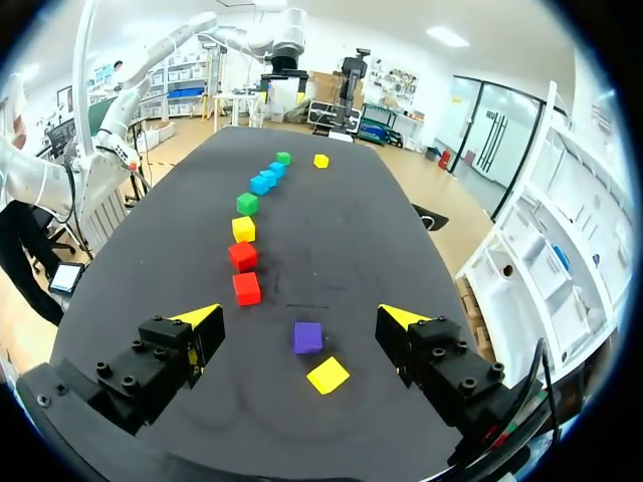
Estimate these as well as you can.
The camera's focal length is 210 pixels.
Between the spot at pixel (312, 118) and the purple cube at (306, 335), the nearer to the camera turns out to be the purple cube at (306, 335).
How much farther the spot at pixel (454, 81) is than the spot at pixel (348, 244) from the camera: 279.5 cm.
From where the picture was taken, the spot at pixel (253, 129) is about 81.8 cm away.
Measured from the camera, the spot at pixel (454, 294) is 32.5 cm away.
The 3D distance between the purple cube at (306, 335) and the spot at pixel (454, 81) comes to 598.4 cm.
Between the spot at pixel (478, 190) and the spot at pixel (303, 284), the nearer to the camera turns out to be the spot at pixel (303, 284).
